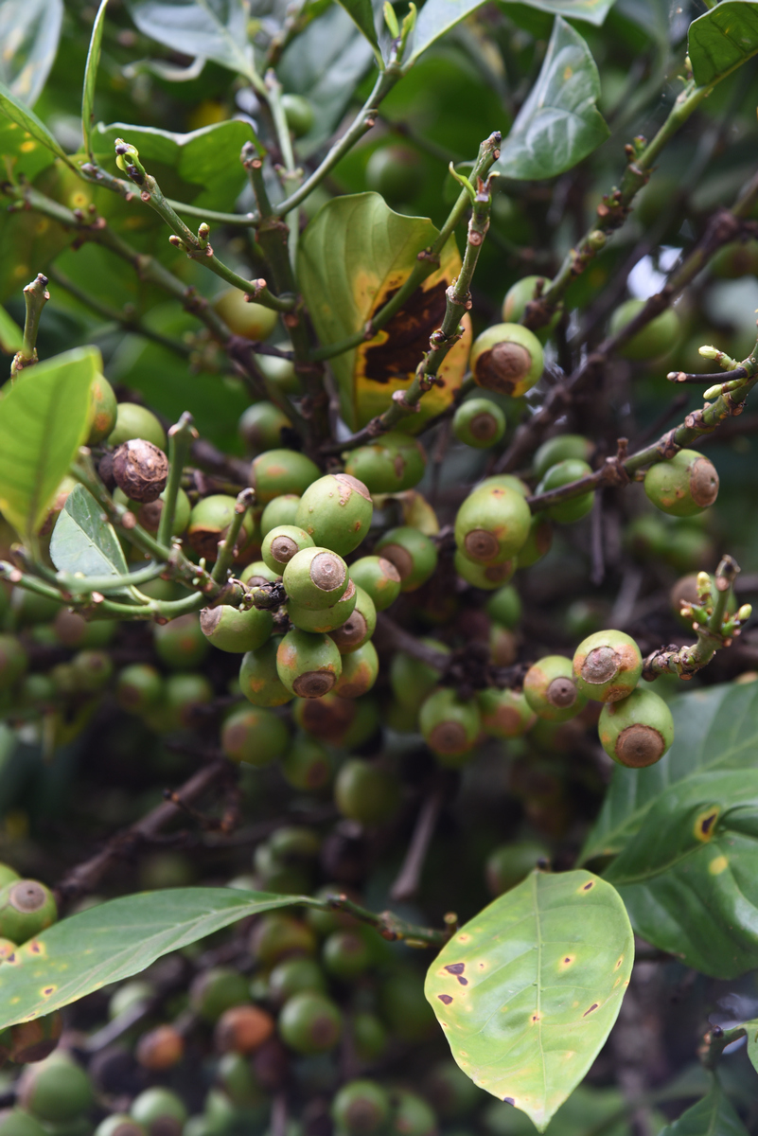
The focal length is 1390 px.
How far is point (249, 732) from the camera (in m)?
0.401
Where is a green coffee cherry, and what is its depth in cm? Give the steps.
Location: (336, 512)
Edge pixels: (336, 473), (336, 552)
Apparent size = 552 - 473 = 79 px
Real size: about 1.7 cm
Depth = focal length * real size / apparent size = 1390 * 1.7 / 79 = 29.9 cm
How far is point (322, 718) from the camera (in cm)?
40.2
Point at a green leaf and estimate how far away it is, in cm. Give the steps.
Location: (534, 988)
Edge pixels: (493, 1095), (581, 873)
Apparent size = sqrt((581 - 493)^2 + (1095 - 873)^2) = 239 px
Real size: about 5.2 cm
Depth = focal length * real size / apparent size = 1390 * 5.2 / 239 = 30.2 cm
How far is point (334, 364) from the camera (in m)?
0.363
